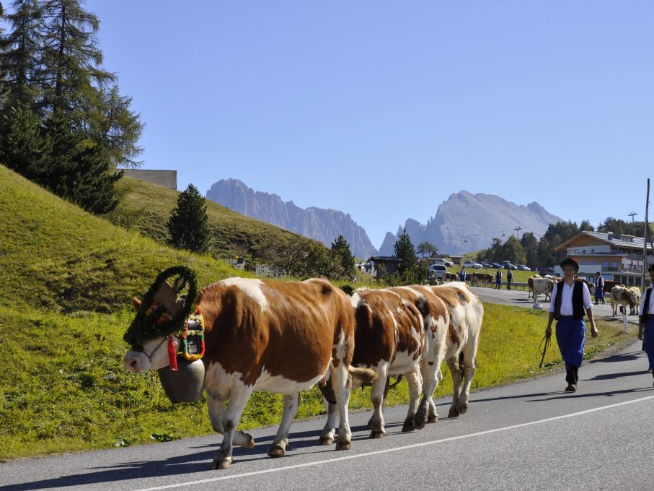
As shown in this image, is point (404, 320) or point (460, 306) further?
point (460, 306)

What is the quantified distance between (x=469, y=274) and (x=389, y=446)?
2840 inches

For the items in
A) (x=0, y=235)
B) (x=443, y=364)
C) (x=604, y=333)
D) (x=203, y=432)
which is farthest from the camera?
(x=604, y=333)

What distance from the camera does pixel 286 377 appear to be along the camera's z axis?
7530 mm

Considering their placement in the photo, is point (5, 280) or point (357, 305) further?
point (5, 280)

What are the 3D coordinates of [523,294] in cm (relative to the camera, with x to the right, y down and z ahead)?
(1662, 411, 5901)

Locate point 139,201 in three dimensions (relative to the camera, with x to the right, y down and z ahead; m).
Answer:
(-20.88, -4.94, 78.14)

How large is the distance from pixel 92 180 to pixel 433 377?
35.5 meters

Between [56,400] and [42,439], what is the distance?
1.74 m

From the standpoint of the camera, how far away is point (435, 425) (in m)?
9.93

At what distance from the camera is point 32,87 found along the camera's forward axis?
159 feet

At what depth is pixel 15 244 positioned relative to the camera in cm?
2392

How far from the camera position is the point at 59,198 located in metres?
32.5

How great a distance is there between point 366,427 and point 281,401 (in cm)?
412

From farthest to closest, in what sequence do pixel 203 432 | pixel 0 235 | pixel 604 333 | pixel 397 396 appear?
1. pixel 604 333
2. pixel 0 235
3. pixel 397 396
4. pixel 203 432

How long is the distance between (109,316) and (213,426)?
12.8 metres

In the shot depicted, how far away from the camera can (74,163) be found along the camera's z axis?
40474 mm

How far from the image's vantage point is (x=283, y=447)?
7.78 meters

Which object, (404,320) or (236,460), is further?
(404,320)

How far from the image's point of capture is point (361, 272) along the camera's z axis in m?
57.5

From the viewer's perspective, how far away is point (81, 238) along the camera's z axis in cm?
2534

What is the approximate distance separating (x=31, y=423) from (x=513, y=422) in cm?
782

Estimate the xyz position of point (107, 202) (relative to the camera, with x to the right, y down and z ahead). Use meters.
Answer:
(-13.27, -2.59, 42.34)
